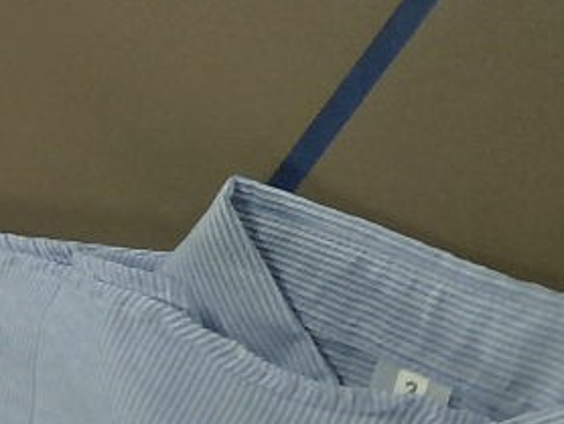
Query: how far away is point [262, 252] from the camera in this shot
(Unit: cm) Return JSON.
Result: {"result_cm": 30}
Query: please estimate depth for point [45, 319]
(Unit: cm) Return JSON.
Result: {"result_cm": 35}
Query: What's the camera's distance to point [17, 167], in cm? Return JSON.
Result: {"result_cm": 37}
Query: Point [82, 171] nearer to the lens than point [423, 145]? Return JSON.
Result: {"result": false}
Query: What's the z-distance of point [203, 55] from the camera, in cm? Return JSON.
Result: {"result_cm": 33}
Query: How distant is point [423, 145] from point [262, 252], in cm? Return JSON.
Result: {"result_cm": 6}
